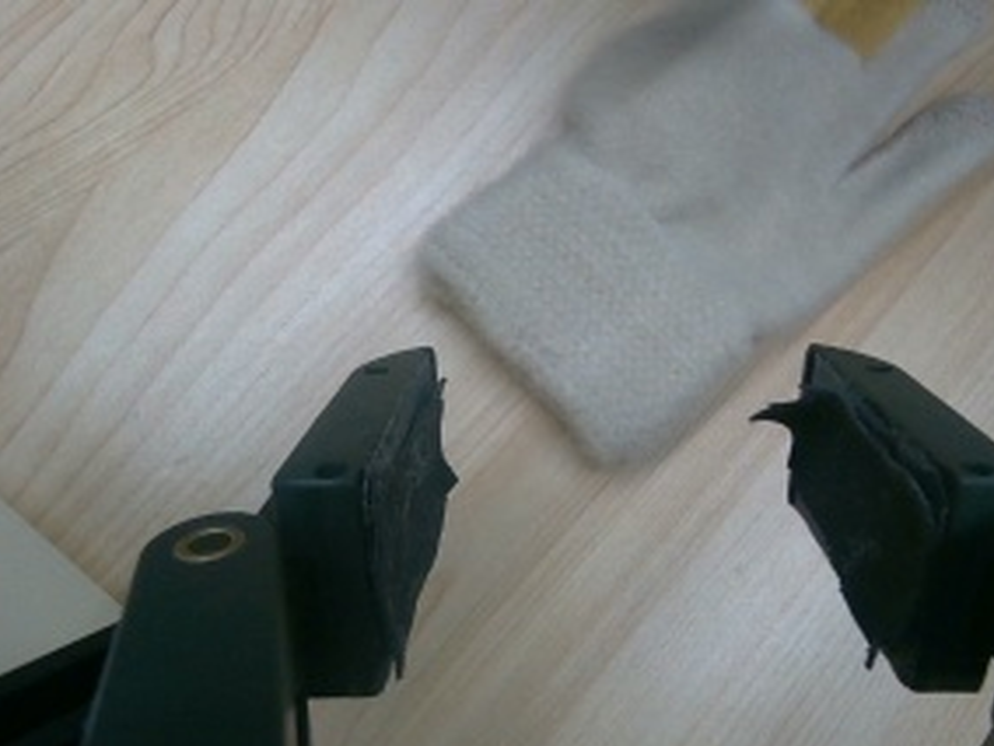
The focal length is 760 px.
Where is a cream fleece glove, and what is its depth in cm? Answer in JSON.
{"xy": [670, 236], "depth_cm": 18.7}
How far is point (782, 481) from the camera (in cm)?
19.3
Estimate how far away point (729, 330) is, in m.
0.187
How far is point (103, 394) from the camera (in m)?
0.177
